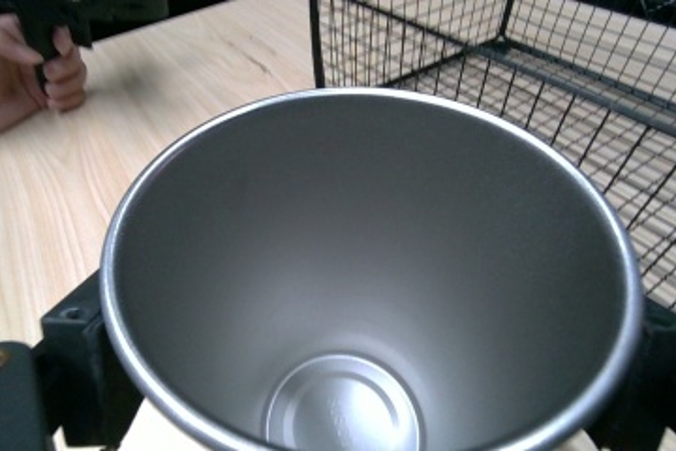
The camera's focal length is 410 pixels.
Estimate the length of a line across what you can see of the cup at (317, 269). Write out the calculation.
Actual size ≈ 7.5 cm
Opposite edges: (102, 269), (637, 269)
Apparent size = 637 − 102 = 535 px
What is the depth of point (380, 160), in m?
0.096
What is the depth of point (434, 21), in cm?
43.5
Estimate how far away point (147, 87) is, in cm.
39.0
